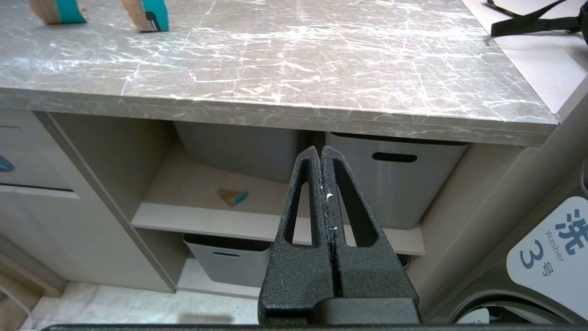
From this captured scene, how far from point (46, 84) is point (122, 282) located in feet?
2.803

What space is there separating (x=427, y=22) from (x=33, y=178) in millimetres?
864

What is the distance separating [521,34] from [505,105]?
0.190 metres

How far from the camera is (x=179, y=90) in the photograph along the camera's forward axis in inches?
14.98

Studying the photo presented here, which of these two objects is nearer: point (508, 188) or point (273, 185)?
point (508, 188)

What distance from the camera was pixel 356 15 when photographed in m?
0.567

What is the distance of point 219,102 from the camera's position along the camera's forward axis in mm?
367

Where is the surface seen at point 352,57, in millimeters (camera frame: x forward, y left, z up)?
(443, -89, 164)

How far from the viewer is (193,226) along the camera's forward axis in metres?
0.733

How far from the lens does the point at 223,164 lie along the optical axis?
0.834 meters

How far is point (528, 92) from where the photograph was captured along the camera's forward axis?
1.256 feet

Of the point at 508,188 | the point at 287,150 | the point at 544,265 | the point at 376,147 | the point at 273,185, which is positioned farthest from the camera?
the point at 273,185

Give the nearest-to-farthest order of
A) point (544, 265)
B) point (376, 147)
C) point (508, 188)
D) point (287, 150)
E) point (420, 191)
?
1. point (544, 265)
2. point (508, 188)
3. point (376, 147)
4. point (420, 191)
5. point (287, 150)

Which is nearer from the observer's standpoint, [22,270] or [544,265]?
[544,265]

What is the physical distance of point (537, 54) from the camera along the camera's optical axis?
1.478ft

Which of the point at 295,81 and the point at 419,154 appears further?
the point at 419,154

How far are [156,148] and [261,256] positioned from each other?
42.3cm

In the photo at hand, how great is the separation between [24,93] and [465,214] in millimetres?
711

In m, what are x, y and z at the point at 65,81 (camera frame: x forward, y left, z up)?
(0.395, 0.310, 0.115)

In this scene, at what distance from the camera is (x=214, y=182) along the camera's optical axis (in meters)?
0.827

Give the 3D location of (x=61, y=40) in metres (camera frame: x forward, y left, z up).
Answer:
(0.483, 0.387, 0.210)

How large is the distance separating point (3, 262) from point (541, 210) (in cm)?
129.5

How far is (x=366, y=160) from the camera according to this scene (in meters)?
0.539
